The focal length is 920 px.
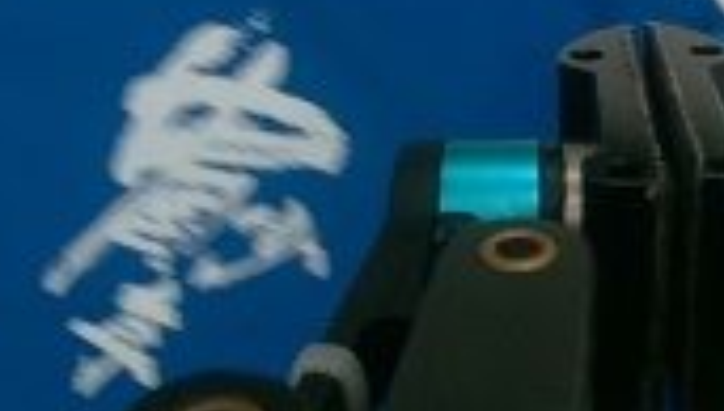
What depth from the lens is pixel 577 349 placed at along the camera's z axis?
0.205 ft

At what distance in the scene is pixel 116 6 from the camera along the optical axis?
26.4cm

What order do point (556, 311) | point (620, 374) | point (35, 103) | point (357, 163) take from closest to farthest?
point (556, 311)
point (620, 374)
point (357, 163)
point (35, 103)

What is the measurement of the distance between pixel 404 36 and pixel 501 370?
0.165m

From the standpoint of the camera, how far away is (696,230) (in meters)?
0.083

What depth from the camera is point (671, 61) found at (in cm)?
10.7

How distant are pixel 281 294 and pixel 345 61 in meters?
0.058

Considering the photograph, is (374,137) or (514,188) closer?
(514,188)

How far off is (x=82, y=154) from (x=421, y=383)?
0.644 feet

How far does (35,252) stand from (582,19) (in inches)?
5.39

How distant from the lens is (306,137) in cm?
21.7

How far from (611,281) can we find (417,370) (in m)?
0.031

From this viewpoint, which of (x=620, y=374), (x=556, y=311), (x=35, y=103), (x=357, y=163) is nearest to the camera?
(x=556, y=311)

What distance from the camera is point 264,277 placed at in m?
0.204

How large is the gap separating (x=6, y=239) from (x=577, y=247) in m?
0.192

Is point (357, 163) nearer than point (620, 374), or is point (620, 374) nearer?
point (620, 374)

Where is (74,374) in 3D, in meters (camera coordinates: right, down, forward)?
(-0.058, 0.035, 0.212)

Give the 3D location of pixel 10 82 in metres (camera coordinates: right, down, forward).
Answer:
(-0.091, -0.034, 0.265)

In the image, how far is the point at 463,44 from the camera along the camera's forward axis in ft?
0.686

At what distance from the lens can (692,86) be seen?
96 mm

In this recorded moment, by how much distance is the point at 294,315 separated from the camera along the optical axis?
0.645ft

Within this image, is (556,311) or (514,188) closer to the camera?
(556,311)

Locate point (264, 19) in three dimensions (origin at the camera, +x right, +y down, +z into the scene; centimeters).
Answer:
(-2.4, -4.8, 24.0)
